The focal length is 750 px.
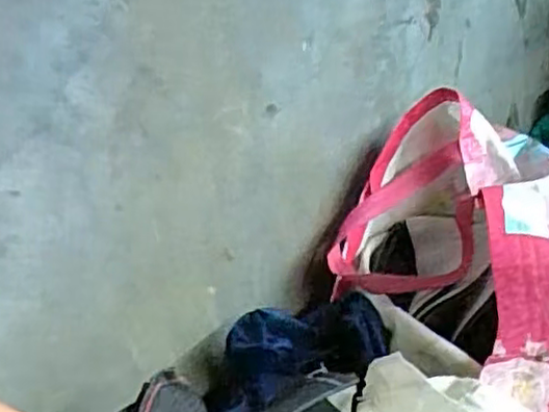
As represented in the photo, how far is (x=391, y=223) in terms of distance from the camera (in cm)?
75.5

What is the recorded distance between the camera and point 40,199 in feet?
1.702

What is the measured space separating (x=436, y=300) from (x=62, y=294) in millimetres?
305

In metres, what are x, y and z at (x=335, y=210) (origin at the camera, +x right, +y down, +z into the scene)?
(0.059, 0.005, 0.726)

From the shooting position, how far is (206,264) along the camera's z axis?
65.6 cm

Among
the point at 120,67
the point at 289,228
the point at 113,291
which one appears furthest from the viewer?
the point at 289,228

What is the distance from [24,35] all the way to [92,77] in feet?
0.151

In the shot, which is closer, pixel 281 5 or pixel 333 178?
pixel 281 5

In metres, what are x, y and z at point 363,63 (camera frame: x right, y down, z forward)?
(0.082, -0.129, 0.698)

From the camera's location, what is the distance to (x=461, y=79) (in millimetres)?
828

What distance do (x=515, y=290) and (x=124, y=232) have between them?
288 millimetres

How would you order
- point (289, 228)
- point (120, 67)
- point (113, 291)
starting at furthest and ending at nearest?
point (289, 228) > point (113, 291) > point (120, 67)

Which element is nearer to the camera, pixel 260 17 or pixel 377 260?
pixel 260 17

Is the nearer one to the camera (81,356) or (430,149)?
(81,356)

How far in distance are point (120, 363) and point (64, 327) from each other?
0.065 meters

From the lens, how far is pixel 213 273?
665 mm

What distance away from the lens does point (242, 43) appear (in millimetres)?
602

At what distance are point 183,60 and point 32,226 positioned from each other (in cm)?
15.8

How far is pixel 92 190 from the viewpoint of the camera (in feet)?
1.759

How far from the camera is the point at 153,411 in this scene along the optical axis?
1.332ft

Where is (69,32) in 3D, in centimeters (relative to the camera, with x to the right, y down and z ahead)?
(-12.7, -10.7, 50.0)

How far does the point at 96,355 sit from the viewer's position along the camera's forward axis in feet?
1.912

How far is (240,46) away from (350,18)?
0.122m
